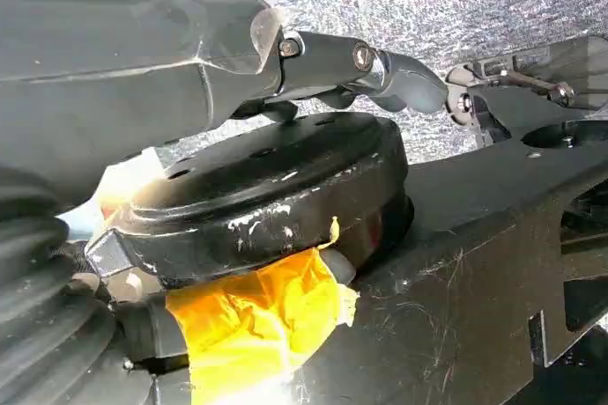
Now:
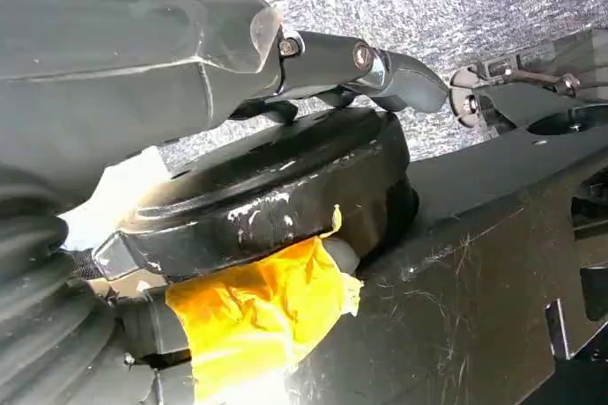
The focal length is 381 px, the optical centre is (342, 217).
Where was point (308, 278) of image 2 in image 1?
[306, 288]
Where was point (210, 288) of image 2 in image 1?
[209, 295]
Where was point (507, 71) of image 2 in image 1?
[503, 72]
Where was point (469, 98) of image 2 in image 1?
[463, 96]
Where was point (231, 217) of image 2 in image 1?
[231, 227]
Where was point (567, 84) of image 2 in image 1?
[562, 93]
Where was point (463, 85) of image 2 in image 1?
[459, 83]
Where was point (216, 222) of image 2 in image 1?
[216, 230]
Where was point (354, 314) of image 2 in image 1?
[349, 325]
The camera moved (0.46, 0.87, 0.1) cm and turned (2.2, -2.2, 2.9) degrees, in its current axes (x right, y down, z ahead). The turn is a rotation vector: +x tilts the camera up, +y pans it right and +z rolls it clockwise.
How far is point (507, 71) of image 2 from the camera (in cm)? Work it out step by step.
Same point in image 1: (503, 72)
Lens distortion: small
Without the rotation = (503, 72) rotated by (-2.2, 2.2, -2.9) degrees = (511, 78)
Disparity in y = 78 - 71 = 7 px, too small to triangulate
Depth by eye ≈ 50.0 cm
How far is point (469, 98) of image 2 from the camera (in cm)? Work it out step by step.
Same point in image 1: (463, 96)
Lens distortion: small
Without the rotation = (463, 96) rotated by (-2.2, 2.2, -2.9) degrees = (472, 104)
Disparity in y = 104 - 98 = 6 px, too small to triangulate
Depth by eye ≈ 55.0 cm
